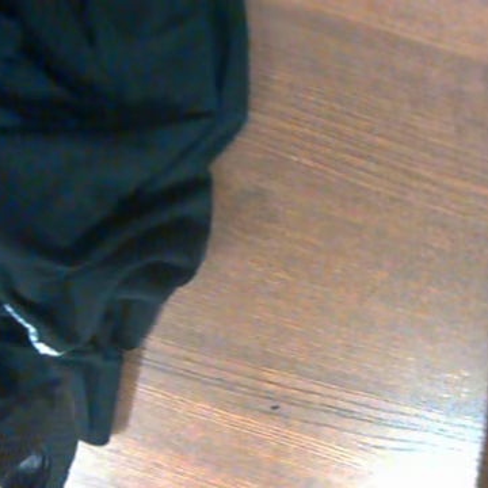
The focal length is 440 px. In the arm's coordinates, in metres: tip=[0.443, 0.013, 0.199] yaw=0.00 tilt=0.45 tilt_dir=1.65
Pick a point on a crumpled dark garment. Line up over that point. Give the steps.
Crumpled dark garment: pixel (46, 176)
Where the gripper would land: (302, 292)
Error right in the image ≈ -0.134 m
Error up in the image ≈ 0.068 m
Image right, in the arm's axes = (cos(yaw), sin(yaw)) = (cos(0.00), sin(0.00)) = (1.000, 0.000)
Image up, in the arm's axes = (-sin(yaw), cos(yaw)) = (0.000, 1.000)
Move = error right · image right + error up · image up = -0.134 · (1.000, 0.000) + 0.068 · (0.000, 1.000) = (-0.134, 0.068) m
New position = tip + move = (0.443, 0.013) + (-0.134, 0.068) = (0.309, 0.081) m
Length of the move = √((-0.134)² + 0.068²) = 0.150 m
Lined up before the move (within 0.02 m)? 0.150 ≥ 0.02, so no
